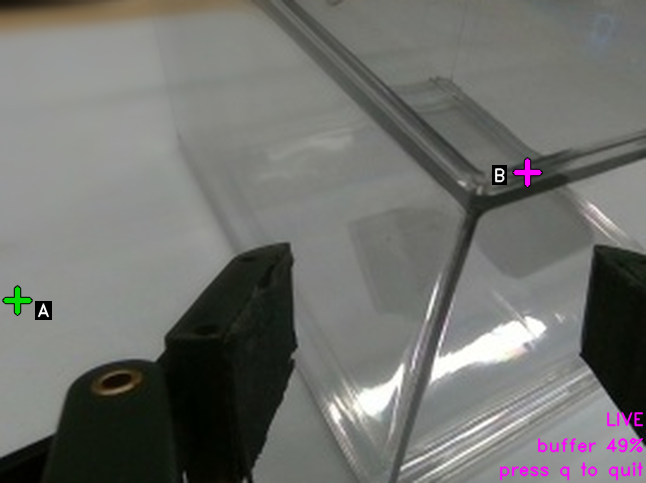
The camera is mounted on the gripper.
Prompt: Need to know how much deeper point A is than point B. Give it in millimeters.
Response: 127 millimetres.

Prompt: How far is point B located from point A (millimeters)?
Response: 180 millimetres.

